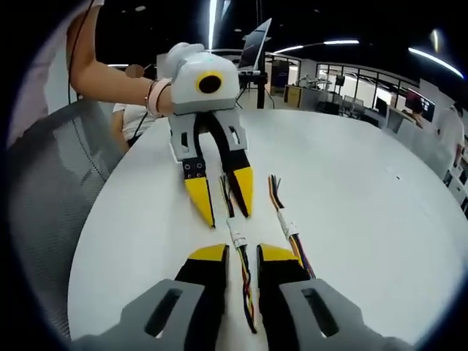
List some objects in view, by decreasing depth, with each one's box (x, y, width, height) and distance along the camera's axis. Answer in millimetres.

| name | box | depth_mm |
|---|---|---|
| gray mesh chair | [341, 95, 13, 21] | 3175 |
| gray mesh chair | [352, 98, 13, 18] | 2950 |
| multicolored wire connector | [268, 175, 48, 104] | 138 |
| multicolored wire connector | [220, 176, 37, 157] | 134 |

